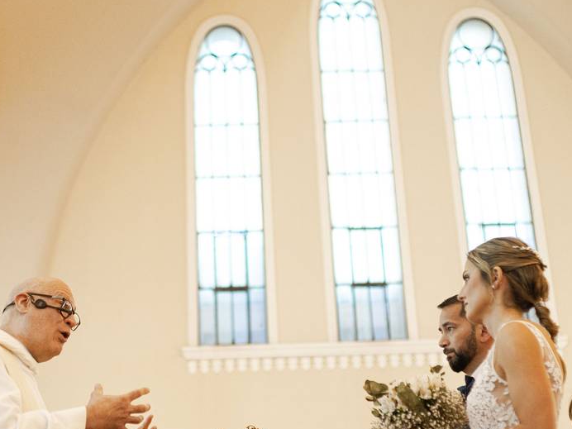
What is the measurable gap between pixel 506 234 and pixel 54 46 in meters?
5.06

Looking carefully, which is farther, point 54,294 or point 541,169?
point 541,169

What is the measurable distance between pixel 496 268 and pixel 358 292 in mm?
6469

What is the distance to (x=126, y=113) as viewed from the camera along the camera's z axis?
9918 mm

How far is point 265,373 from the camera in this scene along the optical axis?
9.08 m

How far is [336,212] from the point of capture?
32.4 feet

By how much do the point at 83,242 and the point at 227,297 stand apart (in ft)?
5.25

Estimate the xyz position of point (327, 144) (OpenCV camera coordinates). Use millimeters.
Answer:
(456, -769, 10072)

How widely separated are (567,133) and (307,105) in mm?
2873

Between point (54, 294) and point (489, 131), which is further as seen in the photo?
point (489, 131)

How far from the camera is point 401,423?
3.15 metres

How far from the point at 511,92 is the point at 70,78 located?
16.1ft

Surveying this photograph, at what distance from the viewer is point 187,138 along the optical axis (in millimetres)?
9932

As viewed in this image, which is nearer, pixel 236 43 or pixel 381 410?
pixel 381 410

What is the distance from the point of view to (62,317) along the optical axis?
3.60 meters

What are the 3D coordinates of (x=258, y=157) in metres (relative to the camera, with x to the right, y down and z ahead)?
(-0.30, -0.62, 9.98)

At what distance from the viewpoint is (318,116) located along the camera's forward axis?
10053mm

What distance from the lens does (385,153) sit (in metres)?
10.1

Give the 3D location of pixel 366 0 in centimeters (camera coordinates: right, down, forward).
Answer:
(92, -245, 1057)

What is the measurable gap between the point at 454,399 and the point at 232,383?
604cm

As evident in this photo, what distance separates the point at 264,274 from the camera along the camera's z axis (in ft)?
31.3
